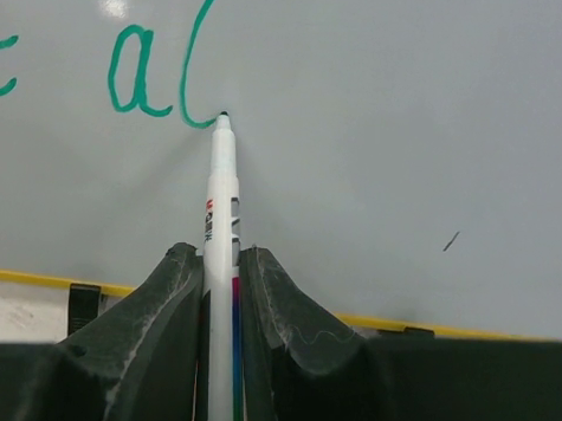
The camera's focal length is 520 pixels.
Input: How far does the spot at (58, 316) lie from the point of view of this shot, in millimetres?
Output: 239 mm.
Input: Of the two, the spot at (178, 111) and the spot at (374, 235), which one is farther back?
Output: The spot at (374, 235).
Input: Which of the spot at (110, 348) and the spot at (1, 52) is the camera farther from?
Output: The spot at (1, 52).
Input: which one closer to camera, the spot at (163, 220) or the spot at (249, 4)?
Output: The spot at (249, 4).
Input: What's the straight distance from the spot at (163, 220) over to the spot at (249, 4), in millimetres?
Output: 90 mm.
